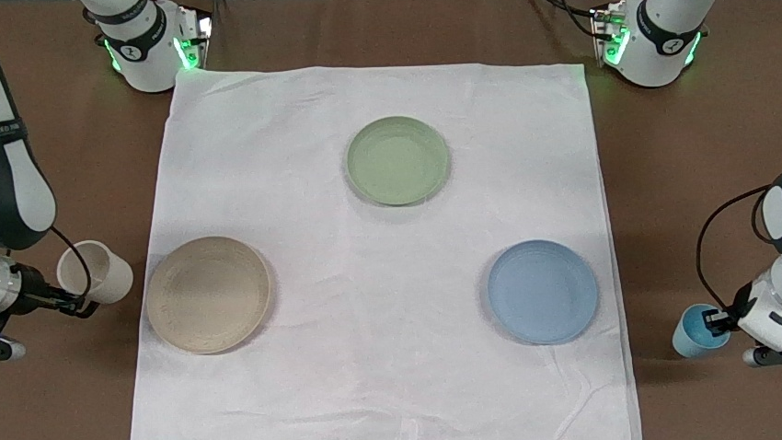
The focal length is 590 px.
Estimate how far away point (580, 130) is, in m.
1.239
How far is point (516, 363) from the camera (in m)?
1.067
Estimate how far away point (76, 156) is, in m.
1.244
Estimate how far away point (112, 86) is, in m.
1.300
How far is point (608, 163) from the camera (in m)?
1.208
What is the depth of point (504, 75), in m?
1.286
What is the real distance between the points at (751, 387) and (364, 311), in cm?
70.4
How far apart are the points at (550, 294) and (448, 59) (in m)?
0.568
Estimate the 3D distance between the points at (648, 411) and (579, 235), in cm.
34.9
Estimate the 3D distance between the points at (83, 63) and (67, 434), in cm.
81.3
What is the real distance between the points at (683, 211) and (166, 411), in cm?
104.5
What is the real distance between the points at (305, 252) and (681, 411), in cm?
74.0
